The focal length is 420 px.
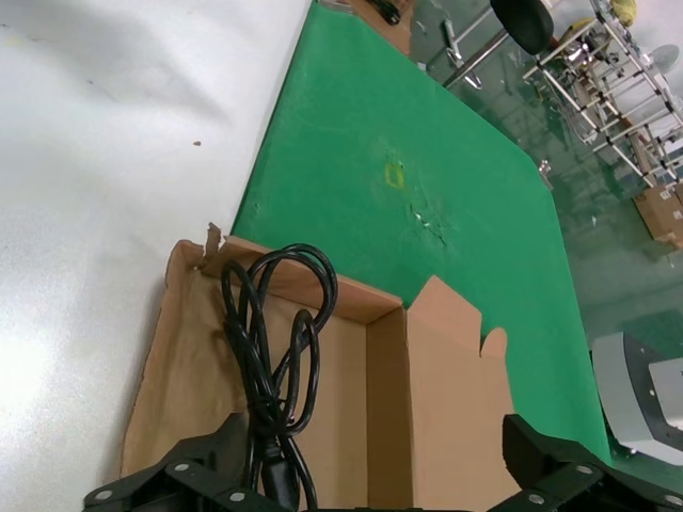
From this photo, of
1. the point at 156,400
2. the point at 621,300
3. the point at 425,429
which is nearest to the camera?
the point at 156,400

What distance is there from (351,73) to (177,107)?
28.9cm

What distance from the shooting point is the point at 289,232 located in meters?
0.406

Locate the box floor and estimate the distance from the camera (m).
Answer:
[352,405], 0.369 m

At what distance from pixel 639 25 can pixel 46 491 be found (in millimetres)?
5299

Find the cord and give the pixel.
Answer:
(272,353)

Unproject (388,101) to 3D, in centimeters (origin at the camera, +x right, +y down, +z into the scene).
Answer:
(6.8, -23.5, 62.5)

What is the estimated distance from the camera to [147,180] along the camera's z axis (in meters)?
0.348

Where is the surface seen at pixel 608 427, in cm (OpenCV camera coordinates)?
(121.4, 77.4, 189.4)

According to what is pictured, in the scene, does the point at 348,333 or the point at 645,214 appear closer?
the point at 348,333

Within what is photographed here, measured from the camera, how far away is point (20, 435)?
236 millimetres

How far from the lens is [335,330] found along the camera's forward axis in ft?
1.278

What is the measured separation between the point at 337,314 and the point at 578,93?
16.001 feet

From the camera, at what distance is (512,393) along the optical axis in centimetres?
51.4

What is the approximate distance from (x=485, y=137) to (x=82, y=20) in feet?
2.108

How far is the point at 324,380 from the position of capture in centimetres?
36.1

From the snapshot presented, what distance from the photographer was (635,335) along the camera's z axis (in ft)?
9.668

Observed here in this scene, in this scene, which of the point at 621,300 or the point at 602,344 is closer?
the point at 602,344

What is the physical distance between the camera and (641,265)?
3642 mm
